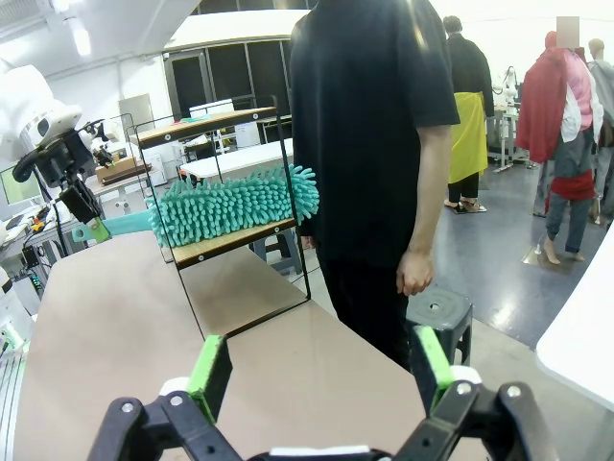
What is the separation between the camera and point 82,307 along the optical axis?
70.0 centimetres

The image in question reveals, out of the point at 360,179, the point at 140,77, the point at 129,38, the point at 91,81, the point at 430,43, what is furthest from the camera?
the point at 140,77

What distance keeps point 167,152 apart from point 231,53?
94.19 inches

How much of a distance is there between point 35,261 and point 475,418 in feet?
9.052

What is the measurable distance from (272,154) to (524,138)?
161.0 centimetres

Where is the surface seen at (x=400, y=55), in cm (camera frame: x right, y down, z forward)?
(16.4, -32.2, 53.3)

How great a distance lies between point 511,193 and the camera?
2988mm

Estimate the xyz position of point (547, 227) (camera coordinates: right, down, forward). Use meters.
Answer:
(1.540, -0.073, 1.840)

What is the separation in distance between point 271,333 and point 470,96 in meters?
2.390

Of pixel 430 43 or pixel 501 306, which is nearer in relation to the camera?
pixel 430 43

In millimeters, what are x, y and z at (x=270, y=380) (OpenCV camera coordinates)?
(-53, 201, 459)

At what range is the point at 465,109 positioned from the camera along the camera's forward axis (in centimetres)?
224.0

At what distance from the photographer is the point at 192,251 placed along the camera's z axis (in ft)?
1.664

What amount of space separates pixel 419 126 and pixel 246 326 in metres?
0.460

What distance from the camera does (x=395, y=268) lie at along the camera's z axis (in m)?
0.761

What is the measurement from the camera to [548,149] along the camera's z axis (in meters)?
1.677

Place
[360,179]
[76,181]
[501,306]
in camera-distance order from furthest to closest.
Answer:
1. [501,306]
2. [360,179]
3. [76,181]

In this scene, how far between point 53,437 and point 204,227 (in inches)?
16.93

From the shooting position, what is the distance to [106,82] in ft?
15.546

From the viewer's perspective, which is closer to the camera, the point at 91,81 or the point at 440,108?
the point at 440,108

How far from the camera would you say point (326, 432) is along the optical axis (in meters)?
0.365

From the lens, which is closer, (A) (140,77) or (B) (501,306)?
(B) (501,306)

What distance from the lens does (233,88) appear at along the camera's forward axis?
626.4 cm
